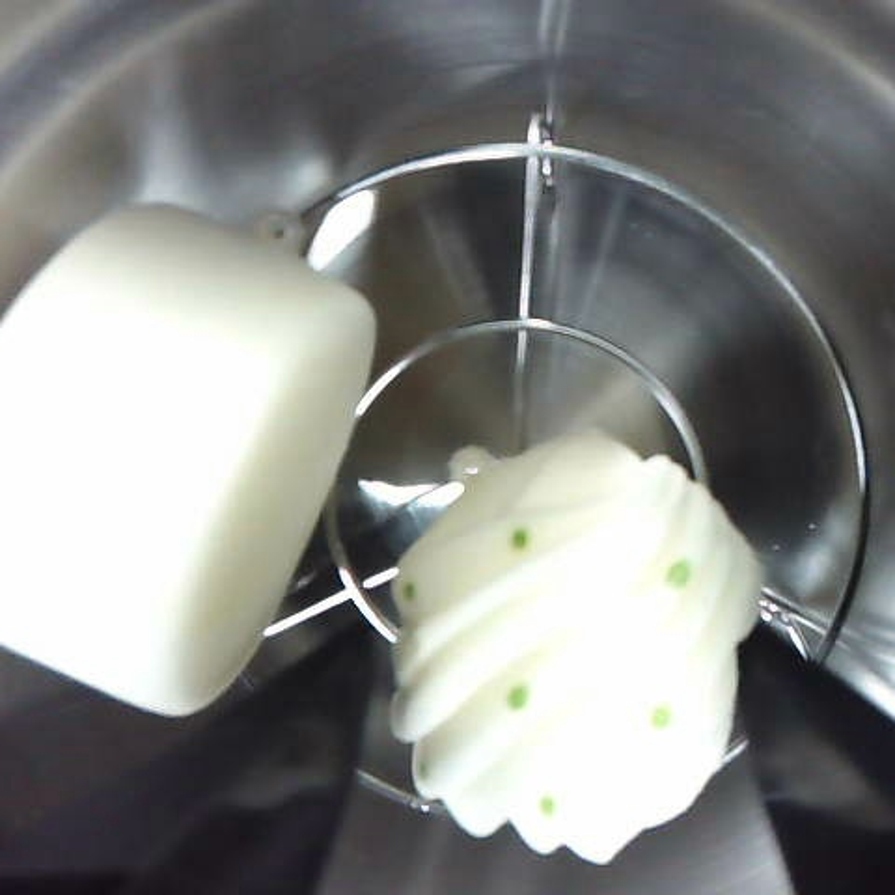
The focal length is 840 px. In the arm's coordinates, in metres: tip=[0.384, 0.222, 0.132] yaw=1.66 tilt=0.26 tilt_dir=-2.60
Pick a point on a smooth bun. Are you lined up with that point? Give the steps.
Smooth bun: at (148, 457)
Going straight down, the gripper lands at: (558, 647)
Offset right in the image ≈ -0.039 m
Offset up in the image ≈ 0.033 m
Image right, in the arm's axes = (cos(yaw), sin(yaw)) = (cos(1.66), sin(1.66)) = (-0.089, 0.996)
Image up, in the arm's axes = (-sin(yaw), cos(yaw)) = (-0.996, -0.089)
Move = offset right · image right + offset up · image up = -0.039 · (-0.089, 0.996) + 0.033 · (-0.996, -0.089) = (-0.029, -0.042) m
Target = tip + move = (0.384, 0.222) + (-0.029, -0.042) = (0.355, 0.180) m
Distance to move = √((-0.029)² + (-0.042)²) = 0.051 m
Lined up (within 0.02 m)? 0.051 ≥ 0.02, so no
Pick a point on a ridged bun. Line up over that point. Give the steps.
Ridged bun: at (575, 644)
Going straight down, the gripper lands at: (558, 647)
Offset right in the image ≈ 0.004 m
Offset up in the image ≈ 0.010 m
Image right, in the arm's axes = (cos(yaw), sin(yaw)) = (cos(1.66), sin(1.66)) = (-0.089, 0.996)
Image up, in the arm's axes = (-sin(yaw), cos(yaw)) = (-0.996, -0.089)
Move = offset right · image right + offset up · image up = 0.004 · (-0.089, 0.996) + 0.010 · (-0.996, -0.089) = (-0.010, 0.003) m
Target = tip + move = (0.384, 0.222) + (-0.010, 0.003) = (0.374, 0.225) m
Distance to move = √((-0.010)² + 0.003²) = 0.010 m
Lined up before moving (within 0.02 m)? 0.010 < 0.02, so yes
